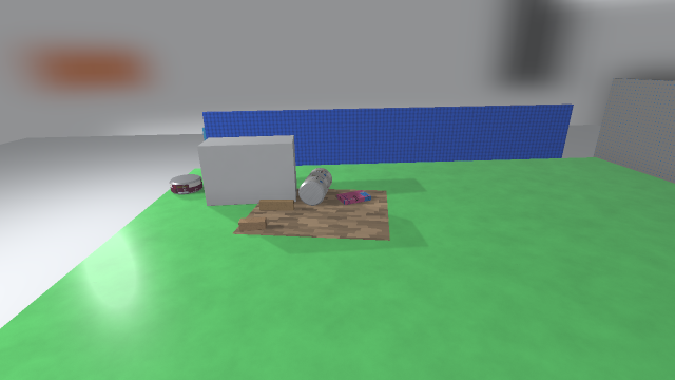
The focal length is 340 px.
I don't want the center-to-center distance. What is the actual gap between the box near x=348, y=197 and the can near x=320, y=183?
~0.026 meters
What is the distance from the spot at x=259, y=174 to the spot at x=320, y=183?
~0.152 meters
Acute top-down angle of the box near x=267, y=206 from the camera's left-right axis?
~3 deg
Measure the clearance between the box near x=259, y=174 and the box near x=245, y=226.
~0.129 meters
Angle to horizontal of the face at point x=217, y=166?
~90 deg
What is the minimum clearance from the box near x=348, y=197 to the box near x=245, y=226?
~0.206 meters
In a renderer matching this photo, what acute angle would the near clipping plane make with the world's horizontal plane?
~70 deg
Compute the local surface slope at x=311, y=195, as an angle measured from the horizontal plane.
~90 deg
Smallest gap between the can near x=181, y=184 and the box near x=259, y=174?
~0.054 meters
